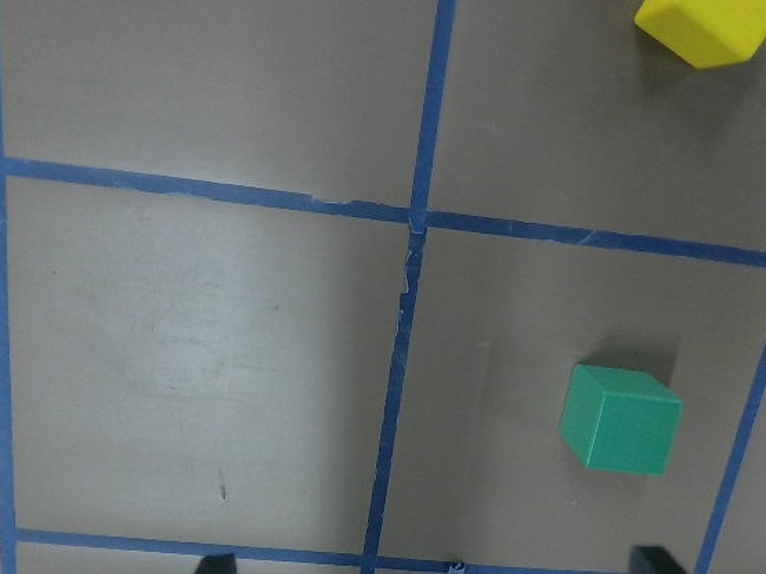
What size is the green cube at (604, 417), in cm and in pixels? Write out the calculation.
Real size ≈ 6.8 cm
Edges: (562, 412), (676, 428)
Size in the image = sqrt((676 - 562)^2 + (428 - 412)^2) = 115 px
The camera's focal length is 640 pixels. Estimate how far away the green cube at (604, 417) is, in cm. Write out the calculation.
Depth = focal length * real size / size in the image = 640 * 6.8 / 115 = 37.8 cm
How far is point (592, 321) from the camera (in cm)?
40.4
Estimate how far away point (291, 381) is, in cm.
40.5
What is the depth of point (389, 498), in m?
0.43
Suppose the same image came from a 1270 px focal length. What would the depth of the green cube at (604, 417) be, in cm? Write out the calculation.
Depth = focal length * real size / size in the image = 1270 * 6.8 / 115 = 75.1 cm
